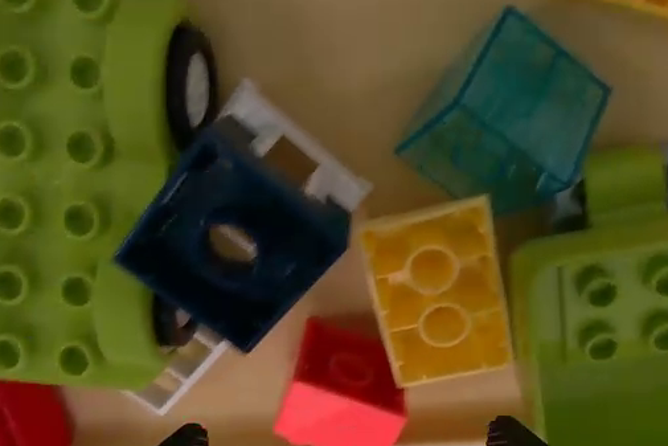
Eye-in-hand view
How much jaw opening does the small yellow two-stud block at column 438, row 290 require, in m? Maybe 0.03 m.
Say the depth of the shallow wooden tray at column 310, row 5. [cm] It's about 13 cm away.
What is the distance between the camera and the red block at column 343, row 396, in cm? The camera is 13 cm from the red block at column 343, row 396.
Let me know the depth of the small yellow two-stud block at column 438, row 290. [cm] The camera is 13 cm from the small yellow two-stud block at column 438, row 290.
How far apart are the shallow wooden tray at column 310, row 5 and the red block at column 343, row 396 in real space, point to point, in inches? It comes to 4 in.
